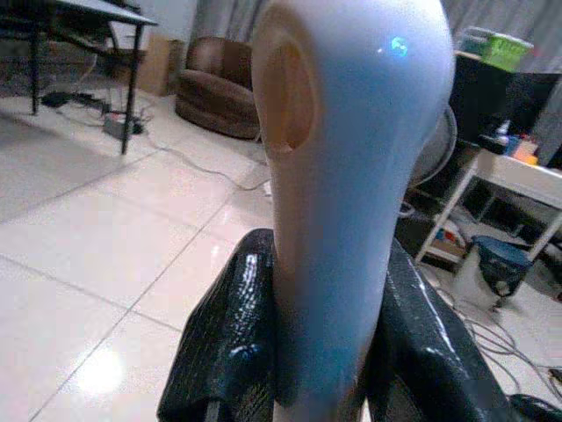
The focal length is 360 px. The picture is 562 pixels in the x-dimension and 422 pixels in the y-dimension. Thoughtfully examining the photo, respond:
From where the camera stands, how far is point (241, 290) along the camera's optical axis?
64 mm

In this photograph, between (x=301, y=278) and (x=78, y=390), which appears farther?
(x=78, y=390)

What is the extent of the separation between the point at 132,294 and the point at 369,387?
1.101 m

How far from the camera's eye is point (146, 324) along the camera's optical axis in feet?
3.203

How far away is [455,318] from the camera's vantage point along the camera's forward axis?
69 mm

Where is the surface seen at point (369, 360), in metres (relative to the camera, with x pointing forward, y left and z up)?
(0.067, -0.016, -0.028)

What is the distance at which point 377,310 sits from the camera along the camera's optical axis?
6.5 cm

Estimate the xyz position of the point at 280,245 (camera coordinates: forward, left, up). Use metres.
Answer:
(0.061, 0.001, -0.006)

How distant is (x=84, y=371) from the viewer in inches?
32.12

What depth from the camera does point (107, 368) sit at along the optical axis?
83.9cm

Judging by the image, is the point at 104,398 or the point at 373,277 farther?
the point at 104,398

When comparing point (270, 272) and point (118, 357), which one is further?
point (118, 357)

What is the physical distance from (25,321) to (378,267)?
1.066m

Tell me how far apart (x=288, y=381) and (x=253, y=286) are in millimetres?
19

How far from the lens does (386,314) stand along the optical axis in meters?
0.067

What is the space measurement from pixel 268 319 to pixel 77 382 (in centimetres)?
93.3

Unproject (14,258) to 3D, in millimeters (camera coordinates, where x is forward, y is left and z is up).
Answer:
(1017, 764, -139)

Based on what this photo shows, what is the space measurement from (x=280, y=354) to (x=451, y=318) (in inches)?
1.30

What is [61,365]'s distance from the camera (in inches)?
31.93

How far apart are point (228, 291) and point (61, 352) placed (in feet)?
3.198

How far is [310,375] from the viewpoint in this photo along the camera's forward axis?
0.064 m
